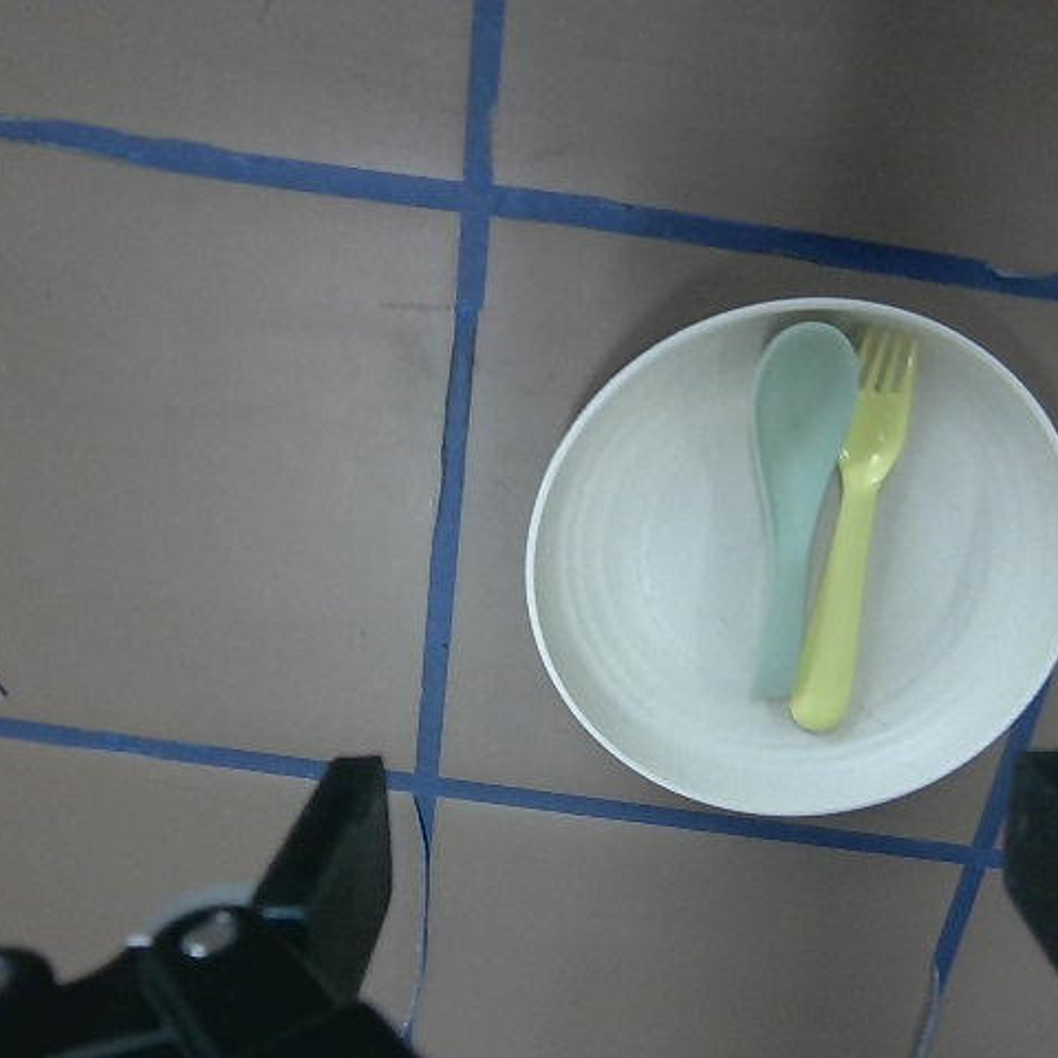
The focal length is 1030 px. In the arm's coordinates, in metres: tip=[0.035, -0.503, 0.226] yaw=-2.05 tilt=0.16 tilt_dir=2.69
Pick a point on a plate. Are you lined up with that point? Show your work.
Plate: at (644, 549)
Where the gripper would land: (663, 408)
Offset right in the picture ≈ -0.007 m
Offset up in the picture ≈ -0.056 m
Picture right, in the arm's axes = (cos(yaw), sin(yaw)) = (cos(-2.05), sin(-2.05)) = (-0.461, -0.887)
Picture up, in the arm's axes = (-sin(yaw), cos(yaw)) = (0.887, -0.461)
Move = offset right · picture right + offset up · picture up = -0.007 · (-0.461, -0.887) + (-0.056) · (0.887, -0.461) = (-0.046, 0.032) m
Target = tip + move = (0.035, -0.503) + (-0.046, 0.032) = (-0.011, -0.471) m
Length of the move = √((-0.046)² + 0.032²) = 0.056 m
Lined up (within 0.02 m)? 0.056 ≥ 0.02, so no
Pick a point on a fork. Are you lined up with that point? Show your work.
Fork: at (876, 439)
Where the gripper would land: (663, 408)
Offset right in the picture ≈ 0.074 m
Offset up in the picture ≈ -0.009 m
Picture right, in the arm's axes = (cos(yaw), sin(yaw)) = (cos(-2.05), sin(-2.05)) = (-0.461, -0.887)
Picture up, in the arm's axes = (-sin(yaw), cos(yaw)) = (0.887, -0.461)
Move = offset right · picture right + offset up · picture up = 0.074 · (-0.461, -0.887) + (-0.009) · (0.887, -0.461) = (-0.042, -0.061) m
Target = tip + move = (0.035, -0.503) + (-0.042, -0.061) = (-0.007, -0.564) m
Length of the move = √((-0.042)² + (-0.061)²) = 0.074 m
Lined up (within 0.02 m)? 0.074 ≥ 0.02, so no
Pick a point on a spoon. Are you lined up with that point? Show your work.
Spoon: at (807, 375)
Where the gripper would land: (663, 408)
Offset right in the picture ≈ 0.049 m
Offset up in the picture ≈ 0.014 m
Picture right, in the arm's axes = (cos(yaw), sin(yaw)) = (cos(-2.05), sin(-2.05)) = (-0.461, -0.887)
Picture up, in the arm's axes = (-sin(yaw), cos(yaw)) = (0.887, -0.461)
Move = offset right · picture right + offset up · picture up = 0.049 · (-0.461, -0.887) + 0.014 · (0.887, -0.461) = (-0.010, -0.050) m
Target = tip + move = (0.035, -0.503) + (-0.010, -0.050) = (0.025, -0.553) m
Length of the move = √((-0.010)² + (-0.050)²) = 0.051 m
Lined up (within 0.02 m)? 0.051 ≥ 0.02, so no
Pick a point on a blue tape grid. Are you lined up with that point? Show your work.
Blue tape grid: at (474, 197)
Where the gripper would land: (663, 408)
Offset right in the picture ≈ -0.063 m
Offset up in the picture ≈ 0.074 m
Picture right, in the arm's axes = (cos(yaw), sin(yaw)) = (cos(-2.05), sin(-2.05)) = (-0.461, -0.887)
Picture up, in the arm's axes = (-sin(yaw), cos(yaw)) = (0.887, -0.461)
Move = offset right · picture right + offset up · picture up = -0.063 · (-0.461, -0.887) + 0.074 · (0.887, -0.461) = (0.095, 0.022) m
Target = tip + move = (0.035, -0.503) + (0.095, 0.022) = (0.130, -0.481) m
Length of the move = √(0.095² + 0.022²) = 0.098 m
Lined up (within 0.02 m)? 0.098 ≥ 0.02, so no
